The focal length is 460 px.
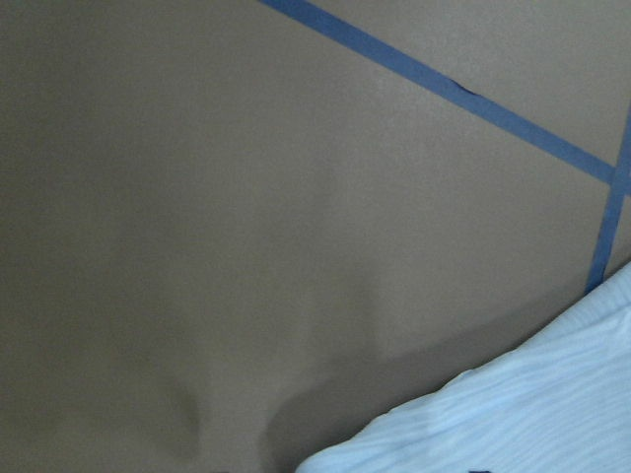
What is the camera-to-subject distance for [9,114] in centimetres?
15.2

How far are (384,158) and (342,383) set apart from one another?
9.2 centimetres

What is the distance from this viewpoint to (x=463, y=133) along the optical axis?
0.660 feet

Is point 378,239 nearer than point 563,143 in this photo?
Yes

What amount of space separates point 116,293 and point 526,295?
17.1 cm

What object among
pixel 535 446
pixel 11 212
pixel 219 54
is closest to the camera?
pixel 11 212

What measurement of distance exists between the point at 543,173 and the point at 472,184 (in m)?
0.039

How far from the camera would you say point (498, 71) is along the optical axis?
0.208m

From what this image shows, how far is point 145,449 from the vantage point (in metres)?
0.160

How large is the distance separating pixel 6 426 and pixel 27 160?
0.288 ft

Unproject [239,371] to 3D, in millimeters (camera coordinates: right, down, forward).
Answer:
(-28, 49, 170)

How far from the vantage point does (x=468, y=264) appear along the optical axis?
7.84 inches

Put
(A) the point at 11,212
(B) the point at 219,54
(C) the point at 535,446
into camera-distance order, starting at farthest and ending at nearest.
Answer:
(C) the point at 535,446 → (B) the point at 219,54 → (A) the point at 11,212

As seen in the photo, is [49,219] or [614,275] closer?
[49,219]

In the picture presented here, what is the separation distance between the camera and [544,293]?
210mm

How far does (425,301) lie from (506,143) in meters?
0.081

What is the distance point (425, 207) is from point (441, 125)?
37 millimetres

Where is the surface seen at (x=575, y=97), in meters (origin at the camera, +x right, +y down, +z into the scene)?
(0.124, -0.068, 0.219)

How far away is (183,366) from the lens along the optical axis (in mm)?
165

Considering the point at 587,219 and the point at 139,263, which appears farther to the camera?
the point at 587,219

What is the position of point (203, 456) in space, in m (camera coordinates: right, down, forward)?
(-0.040, 0.078, 0.165)

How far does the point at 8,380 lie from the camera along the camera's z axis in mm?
149

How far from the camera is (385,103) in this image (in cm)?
19.0
